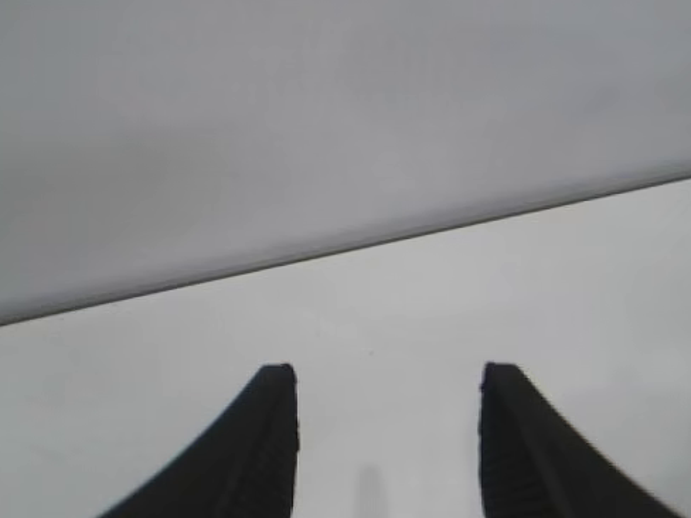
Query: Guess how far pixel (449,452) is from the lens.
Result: About 10.1 in.
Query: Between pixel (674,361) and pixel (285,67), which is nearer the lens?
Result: Pixel (285,67).
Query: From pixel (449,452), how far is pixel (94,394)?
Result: About 5.0 in.
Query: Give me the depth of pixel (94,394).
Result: About 10.4 in.
